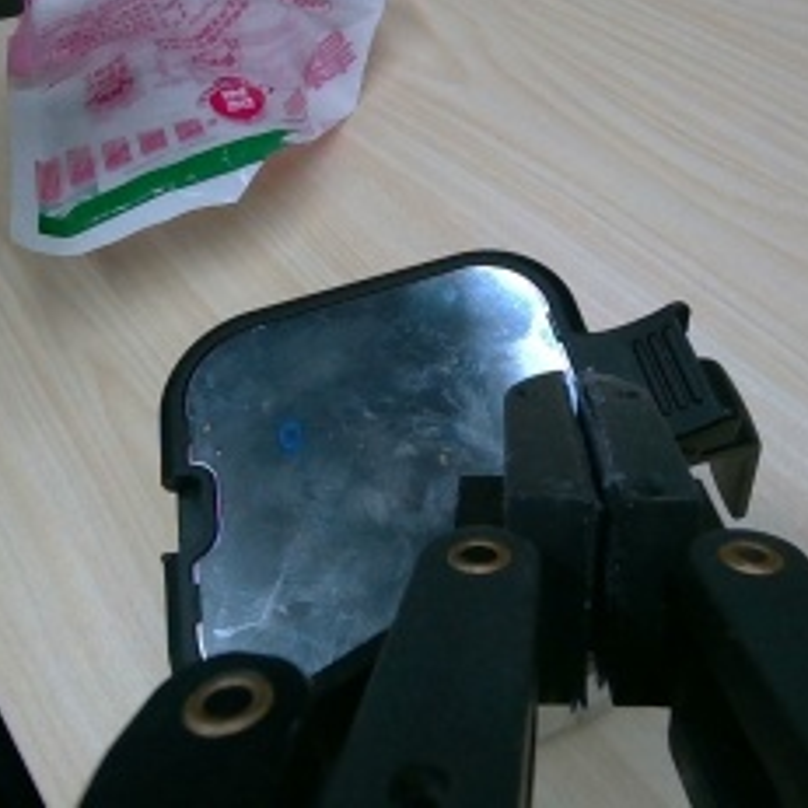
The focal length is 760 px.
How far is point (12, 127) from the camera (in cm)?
27.8
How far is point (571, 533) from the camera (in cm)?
7.8
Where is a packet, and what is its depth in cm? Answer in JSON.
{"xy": [183, 68], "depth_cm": 28.3}
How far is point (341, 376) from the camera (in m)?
0.117
